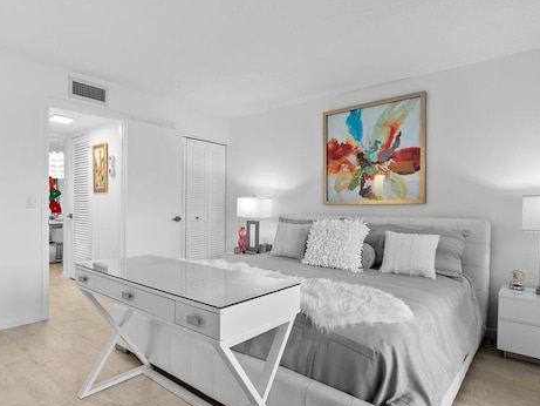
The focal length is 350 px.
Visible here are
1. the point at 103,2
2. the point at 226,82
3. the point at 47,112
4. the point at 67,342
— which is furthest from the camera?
the point at 226,82

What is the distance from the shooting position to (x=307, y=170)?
4338 millimetres

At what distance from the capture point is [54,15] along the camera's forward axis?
7.67ft

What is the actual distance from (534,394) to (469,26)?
245cm

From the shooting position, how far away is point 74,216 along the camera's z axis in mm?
4826

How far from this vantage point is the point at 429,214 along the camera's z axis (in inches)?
140

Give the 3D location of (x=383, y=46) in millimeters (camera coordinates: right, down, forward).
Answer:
(902, -1268, 2993)

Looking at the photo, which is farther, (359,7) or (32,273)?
(32,273)

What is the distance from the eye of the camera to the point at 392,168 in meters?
3.71

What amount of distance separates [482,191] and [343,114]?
1542 millimetres

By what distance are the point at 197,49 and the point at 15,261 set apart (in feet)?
8.12

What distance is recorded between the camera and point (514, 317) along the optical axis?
273 centimetres

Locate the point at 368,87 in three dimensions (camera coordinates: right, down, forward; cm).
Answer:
(102, -122, 388)

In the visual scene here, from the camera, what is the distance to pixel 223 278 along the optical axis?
166cm

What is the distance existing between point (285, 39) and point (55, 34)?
1800 mm

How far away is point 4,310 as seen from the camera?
2.84m

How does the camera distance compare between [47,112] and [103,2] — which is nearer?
[103,2]

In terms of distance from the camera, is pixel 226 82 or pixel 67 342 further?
pixel 226 82

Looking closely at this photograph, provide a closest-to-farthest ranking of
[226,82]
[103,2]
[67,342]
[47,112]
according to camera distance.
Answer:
[103,2] → [67,342] → [47,112] → [226,82]

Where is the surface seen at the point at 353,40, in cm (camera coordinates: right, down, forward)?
(64, -128, 287)

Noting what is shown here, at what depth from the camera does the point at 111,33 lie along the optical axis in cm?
262

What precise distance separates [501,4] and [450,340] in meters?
2.11

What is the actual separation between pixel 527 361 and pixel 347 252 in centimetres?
146
